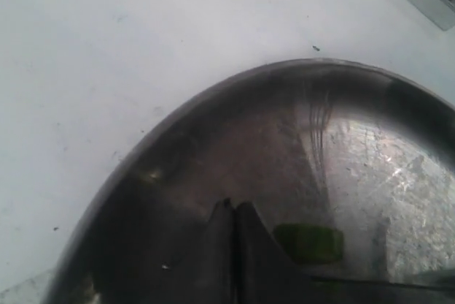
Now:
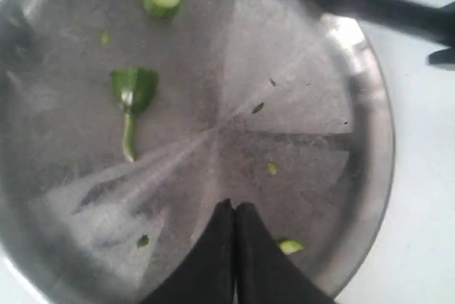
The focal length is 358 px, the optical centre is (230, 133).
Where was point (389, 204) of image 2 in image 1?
out of view
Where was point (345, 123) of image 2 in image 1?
out of view
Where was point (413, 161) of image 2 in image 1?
out of view
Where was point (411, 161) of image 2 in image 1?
out of view
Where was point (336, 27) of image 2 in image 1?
out of view
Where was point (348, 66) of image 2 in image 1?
out of view
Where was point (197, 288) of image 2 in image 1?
on the gripper
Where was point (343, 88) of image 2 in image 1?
out of view
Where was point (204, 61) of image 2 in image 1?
[364, 250]
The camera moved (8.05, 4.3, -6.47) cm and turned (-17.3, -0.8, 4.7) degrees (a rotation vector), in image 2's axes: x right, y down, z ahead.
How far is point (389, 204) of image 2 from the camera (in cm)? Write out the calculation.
Same point in image 1: out of view, so can't triangulate
Depth ~ 26.9 cm
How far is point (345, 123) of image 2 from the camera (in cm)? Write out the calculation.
Same point in image 1: out of view, so can't triangulate
Depth ~ 26.5 cm
